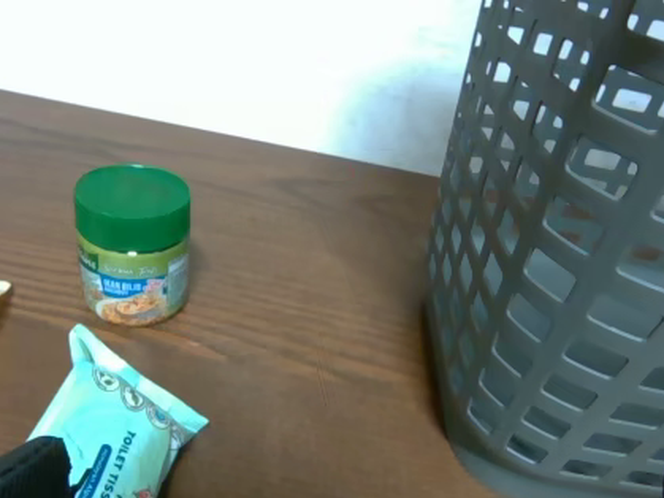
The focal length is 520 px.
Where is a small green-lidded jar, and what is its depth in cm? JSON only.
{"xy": [132, 197], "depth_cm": 29.7}
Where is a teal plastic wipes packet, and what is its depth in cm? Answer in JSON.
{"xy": [124, 425], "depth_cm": 22.4}
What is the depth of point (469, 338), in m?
0.269
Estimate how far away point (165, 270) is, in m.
0.313
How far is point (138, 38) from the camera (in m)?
0.543
